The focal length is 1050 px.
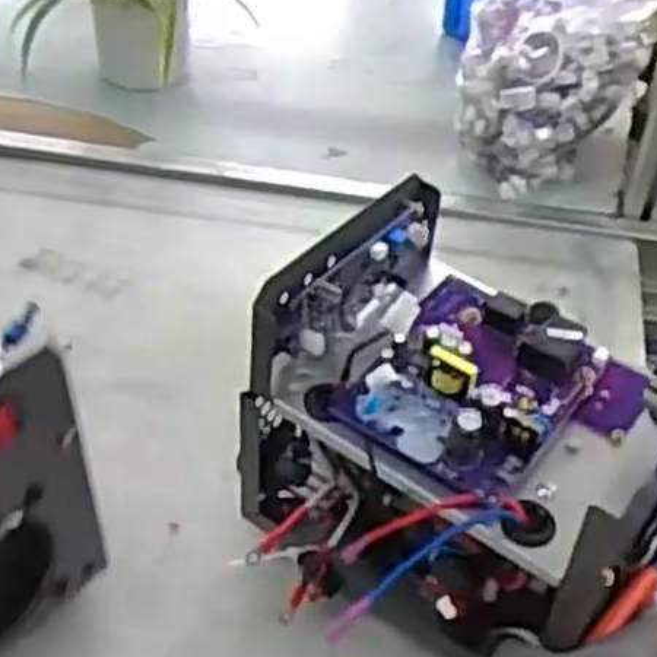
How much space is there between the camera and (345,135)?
1016 mm

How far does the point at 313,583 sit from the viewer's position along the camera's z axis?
0.606 m

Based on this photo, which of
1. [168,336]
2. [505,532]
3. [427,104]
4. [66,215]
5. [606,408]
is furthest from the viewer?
[427,104]

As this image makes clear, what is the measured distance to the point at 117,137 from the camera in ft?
3.286

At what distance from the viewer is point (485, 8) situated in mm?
958

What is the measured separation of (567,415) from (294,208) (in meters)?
0.442

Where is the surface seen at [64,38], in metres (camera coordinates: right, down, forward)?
(-0.294, -0.323, 1.158)

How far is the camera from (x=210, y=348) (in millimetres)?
828

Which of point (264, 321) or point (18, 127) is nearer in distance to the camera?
point (264, 321)

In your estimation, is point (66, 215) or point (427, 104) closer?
point (66, 215)

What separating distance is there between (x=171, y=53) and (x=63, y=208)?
0.210 m

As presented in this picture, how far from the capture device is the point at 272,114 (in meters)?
1.064

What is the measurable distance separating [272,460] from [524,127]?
0.415m

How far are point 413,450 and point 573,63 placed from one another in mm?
482

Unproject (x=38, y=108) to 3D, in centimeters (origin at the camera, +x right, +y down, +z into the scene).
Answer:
(-29.4, -22.3, 105.5)

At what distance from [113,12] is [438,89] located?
35.1 centimetres

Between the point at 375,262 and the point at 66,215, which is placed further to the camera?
the point at 66,215

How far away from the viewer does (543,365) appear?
22.37 inches

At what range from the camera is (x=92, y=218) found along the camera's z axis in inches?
36.69

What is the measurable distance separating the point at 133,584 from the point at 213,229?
378mm

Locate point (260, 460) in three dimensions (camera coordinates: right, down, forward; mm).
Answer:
(-41, 80, 644)

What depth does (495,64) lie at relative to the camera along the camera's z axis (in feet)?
3.017

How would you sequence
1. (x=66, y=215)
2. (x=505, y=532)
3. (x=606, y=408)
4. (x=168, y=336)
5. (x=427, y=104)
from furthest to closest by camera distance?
(x=427, y=104) → (x=66, y=215) → (x=168, y=336) → (x=606, y=408) → (x=505, y=532)
